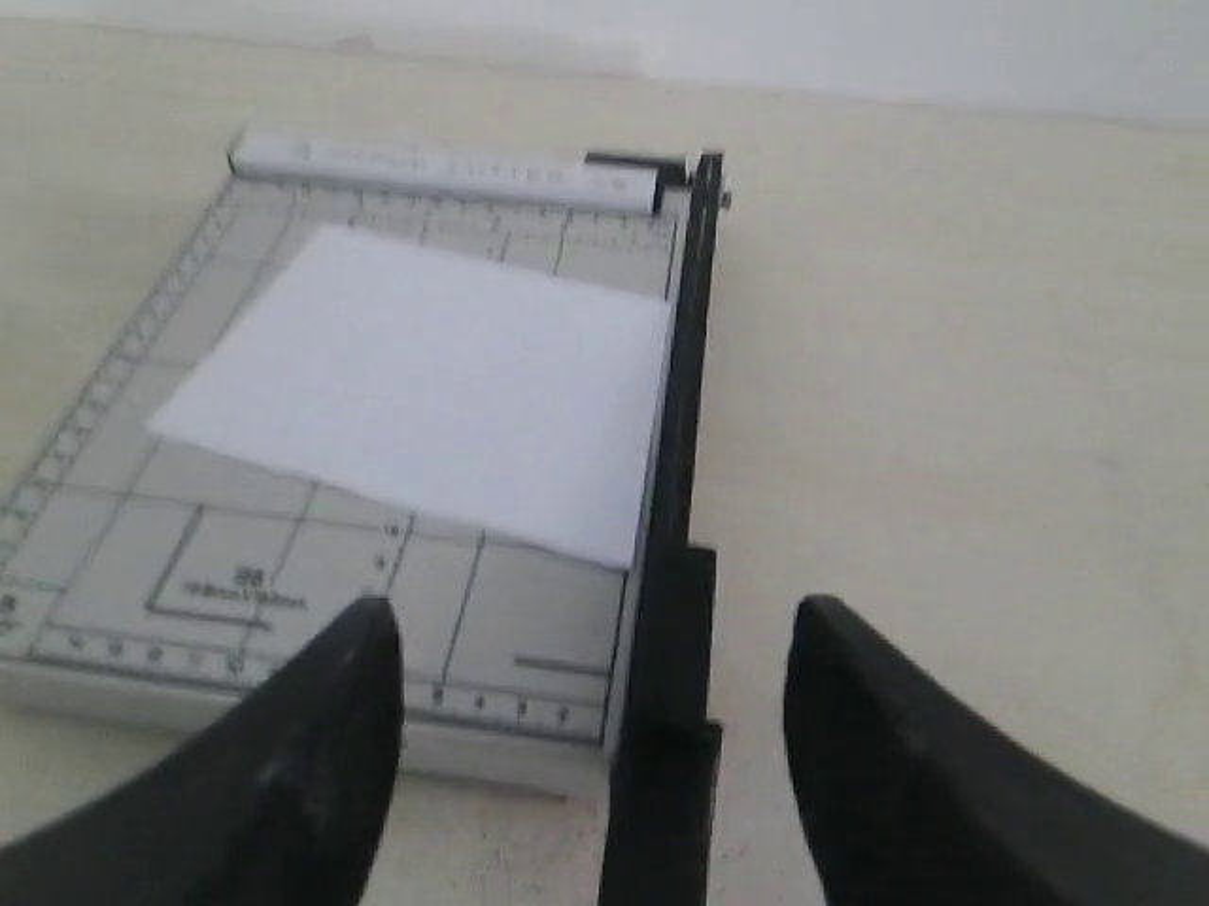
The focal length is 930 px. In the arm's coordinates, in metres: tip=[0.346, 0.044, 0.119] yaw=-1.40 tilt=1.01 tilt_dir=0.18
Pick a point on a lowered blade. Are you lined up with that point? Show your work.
Lowered blade: pixel (681, 378)
Where the gripper would land if lowered straight down: (594, 881)
Gap right in the picture ≈ 0.024 m
Gap up in the picture ≈ 0.130 m
Picture right, in the arm's axes = (cos(yaw), sin(yaw)) = (cos(-1.40), sin(-1.40)) = (0.170, -0.985)
Picture up, in the arm's axes = (-sin(yaw), cos(yaw)) = (0.985, 0.170)
Move = gap right · picture right + gap up · picture up = 0.024 · (0.170, -0.985) + 0.130 · (0.985, 0.170) = (0.132, -0.002) m
Target = tip + move = (0.346, 0.044) + (0.132, -0.002) = (0.478, 0.042) m
Distance to move = √(0.132² + (-0.002)²) = 0.132 m
Lined up (within 0.02 m)? 0.132 ≥ 0.02, so no
